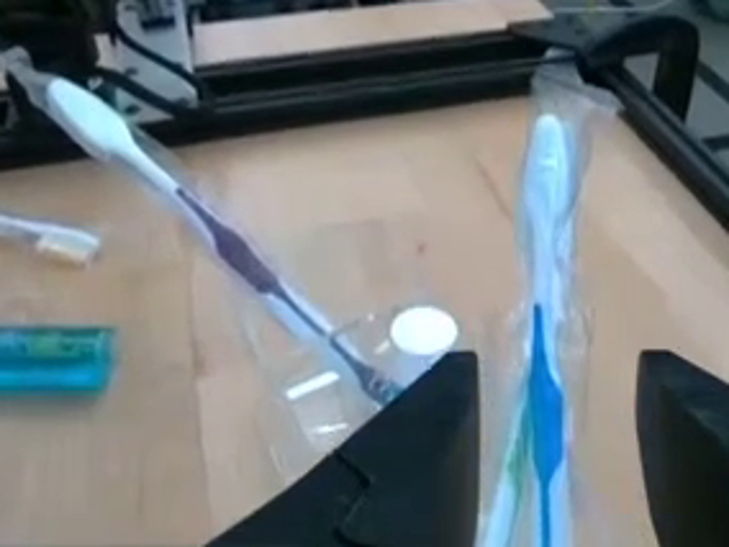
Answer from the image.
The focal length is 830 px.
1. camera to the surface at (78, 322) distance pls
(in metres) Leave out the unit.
0.432
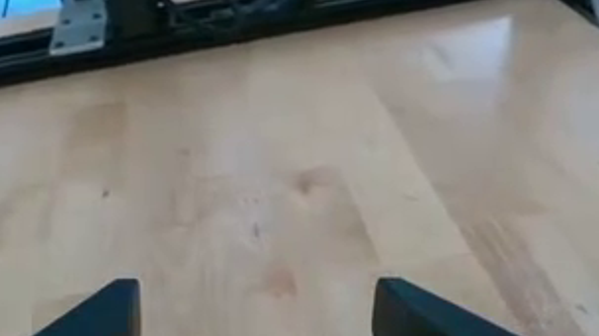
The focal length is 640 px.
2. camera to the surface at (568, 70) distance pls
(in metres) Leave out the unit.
0.487
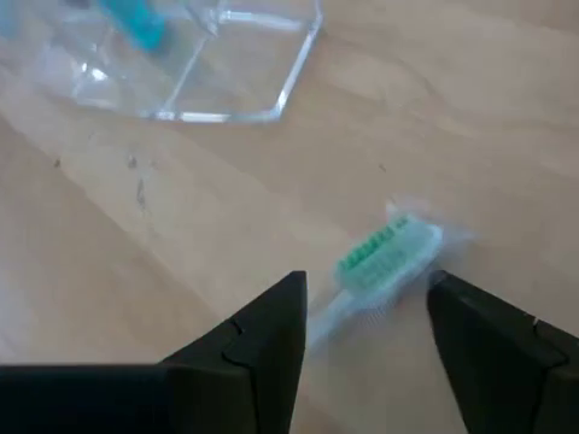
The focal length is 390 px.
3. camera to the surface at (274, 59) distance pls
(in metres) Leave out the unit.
0.167
